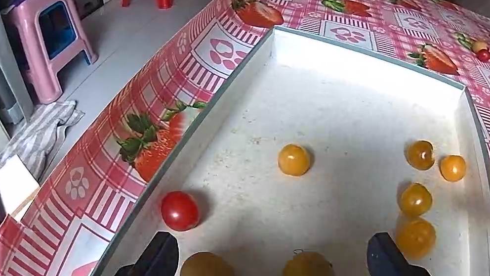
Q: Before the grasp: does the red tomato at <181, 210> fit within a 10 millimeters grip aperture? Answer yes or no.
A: no
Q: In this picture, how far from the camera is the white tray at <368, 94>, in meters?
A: 0.282
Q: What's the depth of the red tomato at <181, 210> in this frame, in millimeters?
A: 160
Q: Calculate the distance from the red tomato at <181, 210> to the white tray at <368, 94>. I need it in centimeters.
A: 20.8
